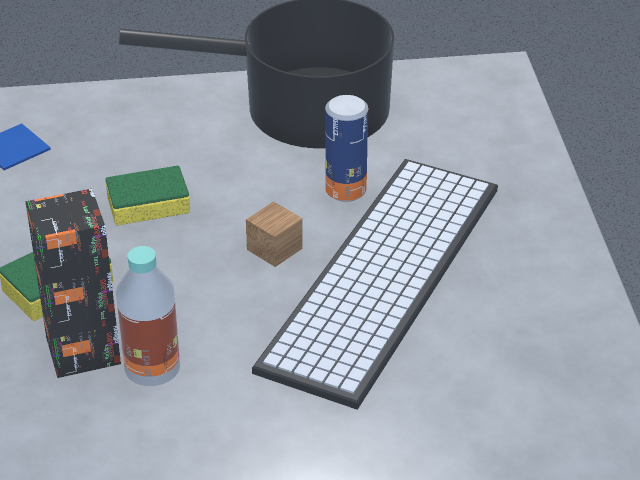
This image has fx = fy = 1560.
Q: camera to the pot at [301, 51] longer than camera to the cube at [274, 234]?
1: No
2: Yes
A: 2
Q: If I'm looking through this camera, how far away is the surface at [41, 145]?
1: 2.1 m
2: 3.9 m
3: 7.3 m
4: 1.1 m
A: 1
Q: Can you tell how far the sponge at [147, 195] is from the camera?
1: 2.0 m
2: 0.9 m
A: 1
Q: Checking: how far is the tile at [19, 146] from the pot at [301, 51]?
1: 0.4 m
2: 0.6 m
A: 1
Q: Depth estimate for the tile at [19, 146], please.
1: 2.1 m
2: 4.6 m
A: 1
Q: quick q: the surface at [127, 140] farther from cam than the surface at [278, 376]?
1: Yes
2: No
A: 1
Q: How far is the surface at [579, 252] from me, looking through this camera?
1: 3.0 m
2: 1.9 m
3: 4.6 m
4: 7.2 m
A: 2
